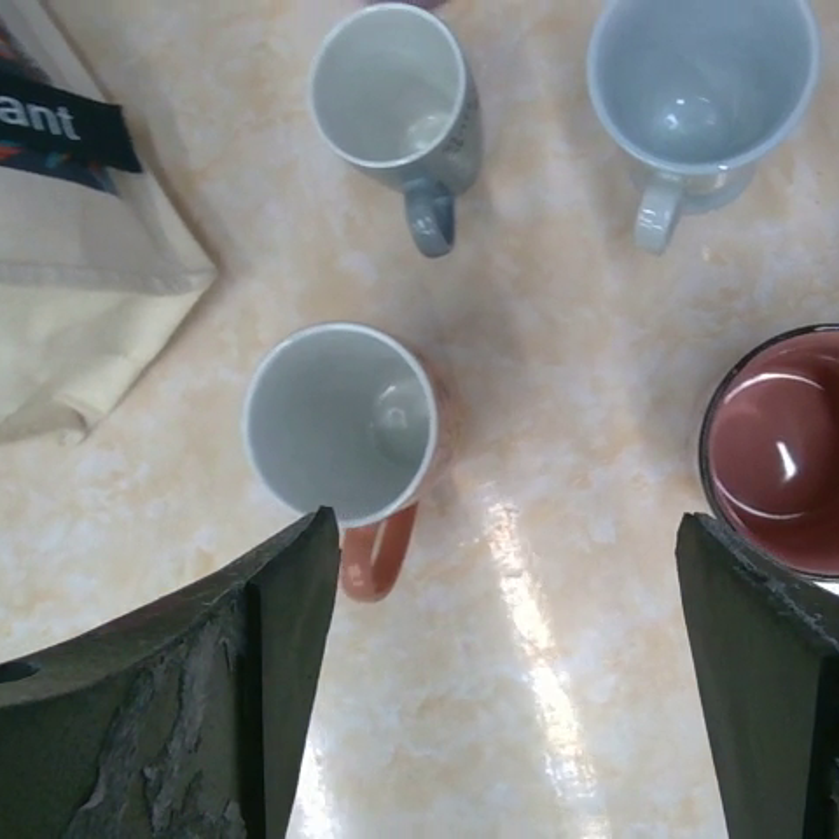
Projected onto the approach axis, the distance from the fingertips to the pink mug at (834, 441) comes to 14 centimeters.
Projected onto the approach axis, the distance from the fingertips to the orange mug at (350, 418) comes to 17 centimeters.
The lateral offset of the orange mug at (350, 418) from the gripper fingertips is 8 centimeters left.
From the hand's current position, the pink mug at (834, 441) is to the right.
